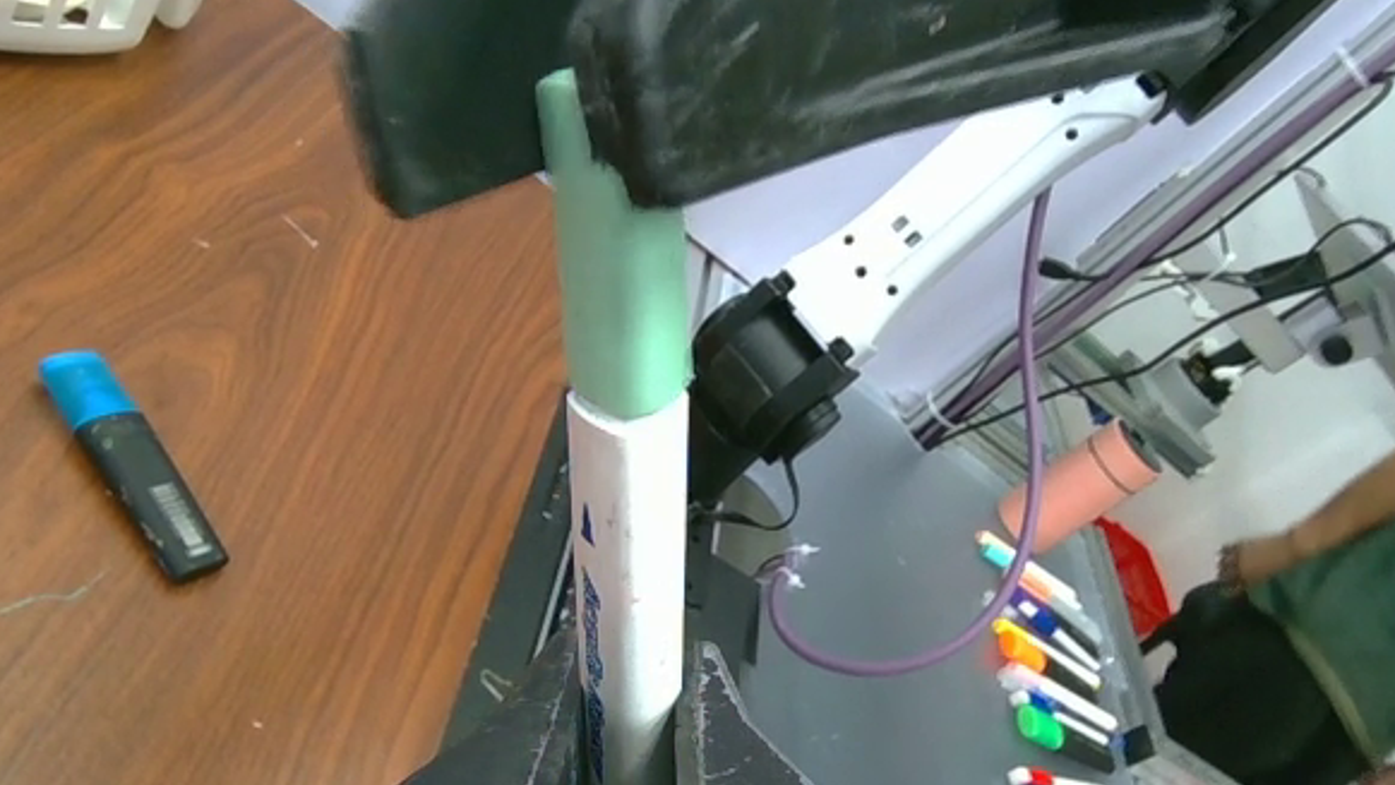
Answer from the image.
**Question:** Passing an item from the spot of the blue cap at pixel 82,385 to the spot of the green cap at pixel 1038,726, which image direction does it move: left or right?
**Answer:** right

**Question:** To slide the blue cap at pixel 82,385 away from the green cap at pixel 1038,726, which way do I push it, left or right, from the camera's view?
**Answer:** left

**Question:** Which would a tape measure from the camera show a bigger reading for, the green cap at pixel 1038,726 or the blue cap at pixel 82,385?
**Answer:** the green cap

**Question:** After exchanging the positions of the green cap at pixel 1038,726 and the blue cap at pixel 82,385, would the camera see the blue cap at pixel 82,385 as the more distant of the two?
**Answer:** yes

